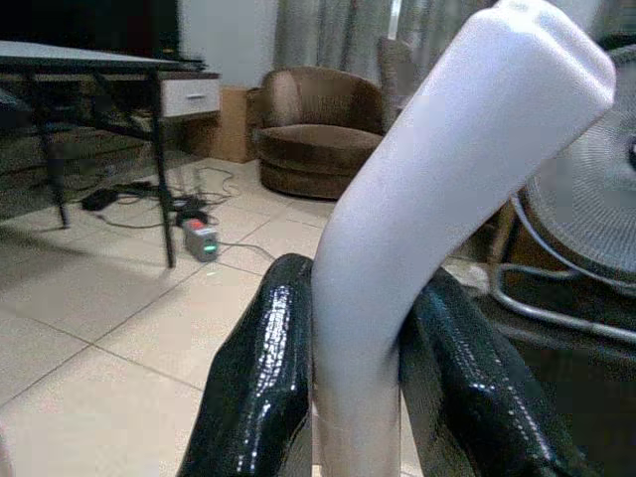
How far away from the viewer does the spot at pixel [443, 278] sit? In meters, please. 0.077 meters
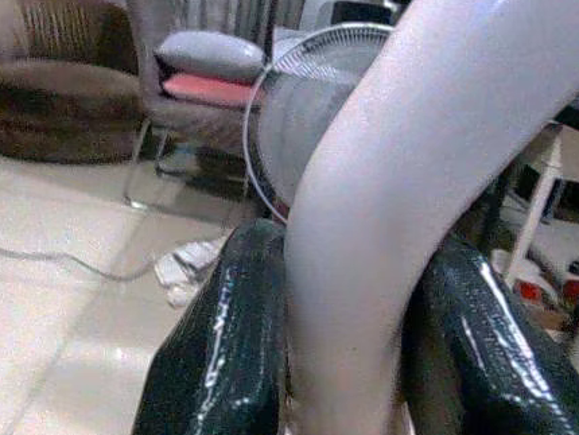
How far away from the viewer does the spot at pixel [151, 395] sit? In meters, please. 0.062 meters
